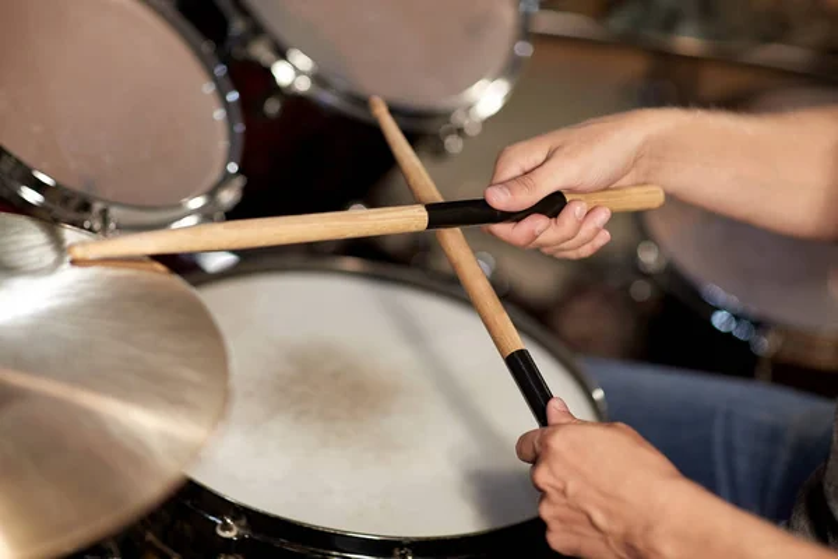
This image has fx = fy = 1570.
What is the longest dimension of the snare drum rim at pixel x=414, y=282 in meters?
Answer:
0.355 meters
What is the longest dimension of the drumstick at pixel x=341, y=224 in meters?
Answer:
0.353 meters
How wide should I open the fingers to get around the drumstick at pixel x=341, y=224 in meters?
Answer:
0.015 meters
How far is the snare drum rim at pixel x=414, y=282 from where the picture was taken in meters?
Answer:
1.279 meters
Quick one: depth of the drumstick at pixel x=341, y=224 in meters?
Answer:
0.938 meters
